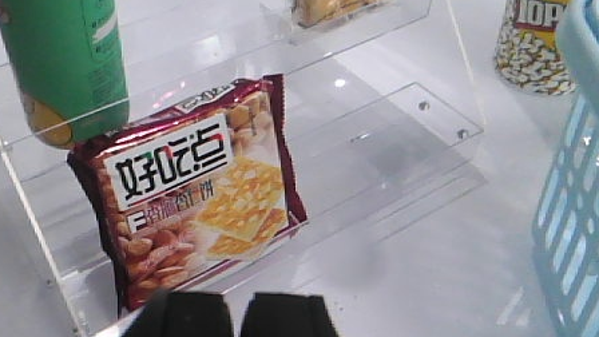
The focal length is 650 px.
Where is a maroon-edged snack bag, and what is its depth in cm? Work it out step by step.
Location: (191, 193)
Edges: (99, 229), (287, 151)
Apparent size = sqrt((287 - 99)^2 + (229 - 151)^2) = 204 px
Physical size ≈ 13.5 cm
Distance = focal length * physical size / apparent size = 650 * 13.5 / 204 = 43.0 cm
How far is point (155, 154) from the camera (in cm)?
38.4
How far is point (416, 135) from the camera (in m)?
0.572
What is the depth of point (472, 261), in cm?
47.5
